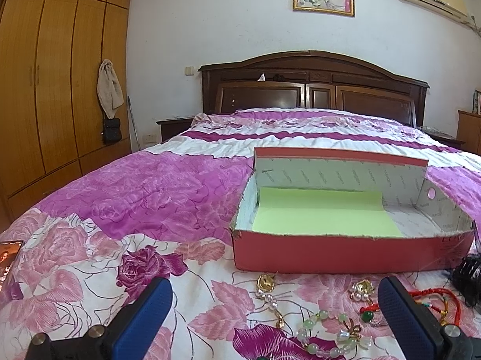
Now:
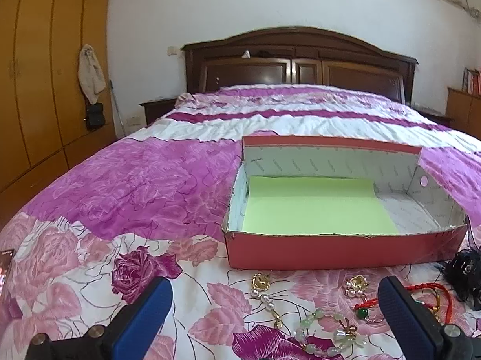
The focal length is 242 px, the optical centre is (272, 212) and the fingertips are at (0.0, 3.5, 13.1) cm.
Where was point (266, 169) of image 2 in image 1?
[276, 180]
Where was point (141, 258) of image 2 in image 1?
[149, 255]
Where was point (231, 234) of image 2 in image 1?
[238, 232]
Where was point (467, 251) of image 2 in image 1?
[474, 256]
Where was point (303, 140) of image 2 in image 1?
[313, 152]
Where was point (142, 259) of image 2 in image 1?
[149, 256]
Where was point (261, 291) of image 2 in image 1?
[265, 291]
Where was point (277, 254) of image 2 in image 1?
[282, 255]
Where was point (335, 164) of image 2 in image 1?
[344, 176]
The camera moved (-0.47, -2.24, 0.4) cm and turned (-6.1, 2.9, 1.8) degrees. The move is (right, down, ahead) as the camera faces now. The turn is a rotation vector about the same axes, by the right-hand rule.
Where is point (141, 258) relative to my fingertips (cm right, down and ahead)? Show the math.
Match in image 1: (149, 255)
Lens distortion: noticeable, but triangulation still works here
Without the rotation = (149, 255) rotated by (6.1, -2.9, -1.8) degrees = (136, 234)
Shift in y = 234 - 258 = -24 px
Pixels from centre = 234 - 212 = 22 px
Depth = (focal length * move down - pixels from centre * move ahead) / shift = (242 * (-2.24) - 22 * 0.4) / (-24) = (-542.08 - 8.8) / (-24) = -550.88 / (-24) = 23.0 cm
Right of the camera ~ -14.1 cm
Down from the camera ~ 5.0 cm
Offset = (right, down, depth) - fingertips = (-14.1, 5.0, 23.0) - (0.0, 3.5, 13.1) = (-14.1, 1.5, 9.9) cm
If I closed now, would that point be between the fingertips? no
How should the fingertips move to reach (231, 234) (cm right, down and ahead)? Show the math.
Match in image 1: (238, 232)
Lens distortion: small
Without the rotation = (238, 232) rotated by (6.1, -2.9, -1.8) degrees = (226, 208)
Shift in y = 208 - 234 = -26 px
Pixels from centre = 208 - 212 = -4 px
Depth = (focal length * move down - pixels from centre * move ahead) / shift = (242 * (-2.24) - (-4) * 0.4) / (-26) = (-542.08 - (-1.6)) / (-26) = -540.48 / (-26) = 20.8 cm
Right of the camera = (x - centre x) * depth / focal length = (231 - 272) * 20.8 / 242 = -3.5 cm
Down from the camera = (y - centre y) * depth / focal length = (234 - 212) * 20.8 / 242 = 1.9 cm
Offset = (right, down, depth) - fingertips = (-3.5, 1.9, 20.8) - (0.0, 3.5, 13.1) = (-3.5, -1.6, 7.7) cm
If I closed now, would that point be between the fingertips? no
